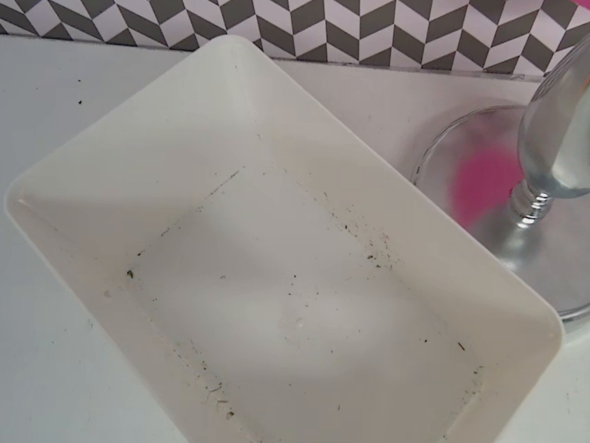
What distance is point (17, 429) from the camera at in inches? 10.9 inches.
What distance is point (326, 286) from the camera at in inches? 11.5 inches.
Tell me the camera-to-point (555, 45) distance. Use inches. 13.1 inches.
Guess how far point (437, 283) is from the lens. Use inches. 9.6 inches.
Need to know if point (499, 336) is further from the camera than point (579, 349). No.
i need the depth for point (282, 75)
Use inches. 9.7 inches.
